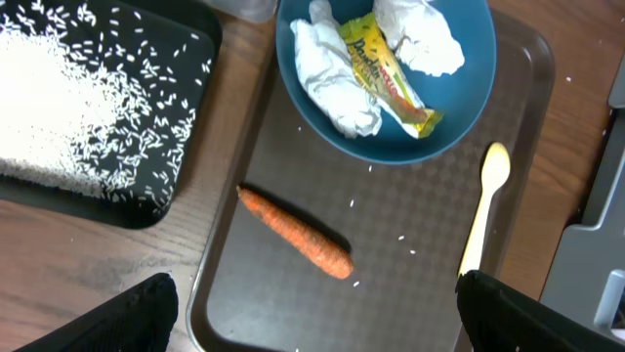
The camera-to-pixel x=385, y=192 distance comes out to 32 cm.
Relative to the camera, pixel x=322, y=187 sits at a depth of 31 cm.
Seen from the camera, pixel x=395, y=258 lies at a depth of 33 cm.
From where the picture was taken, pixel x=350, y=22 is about 29 cm away.
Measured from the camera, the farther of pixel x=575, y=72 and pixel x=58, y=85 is pixel x=575, y=72.
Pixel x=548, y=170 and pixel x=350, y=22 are 29 cm apart.
